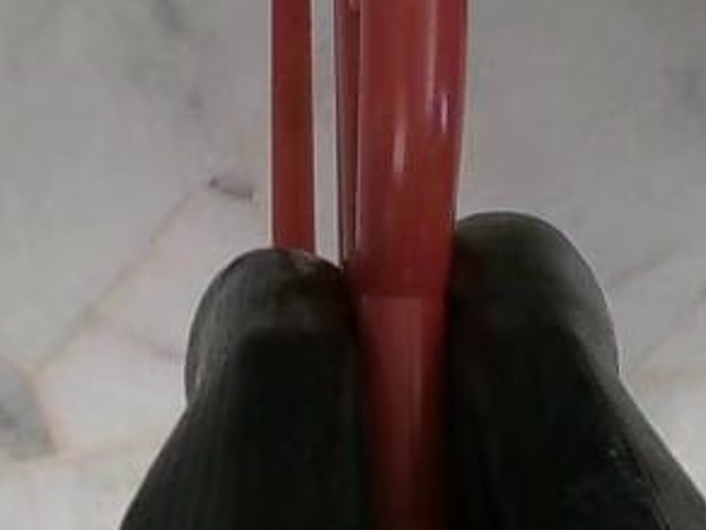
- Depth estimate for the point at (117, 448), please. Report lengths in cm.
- 67.6 cm
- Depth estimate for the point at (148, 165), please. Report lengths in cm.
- 66.0 cm
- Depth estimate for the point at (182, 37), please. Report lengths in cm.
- 65.4 cm
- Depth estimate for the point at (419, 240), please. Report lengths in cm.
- 7.8 cm
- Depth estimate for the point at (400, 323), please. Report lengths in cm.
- 7.7 cm
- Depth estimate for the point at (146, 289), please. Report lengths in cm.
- 66.7 cm
